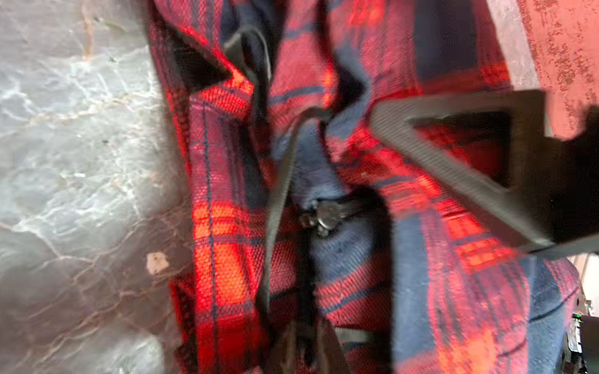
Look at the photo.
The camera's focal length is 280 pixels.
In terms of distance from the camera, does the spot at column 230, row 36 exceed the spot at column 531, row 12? No
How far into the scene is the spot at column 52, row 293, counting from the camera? 0.084 metres
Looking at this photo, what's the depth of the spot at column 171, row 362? 0.099 metres
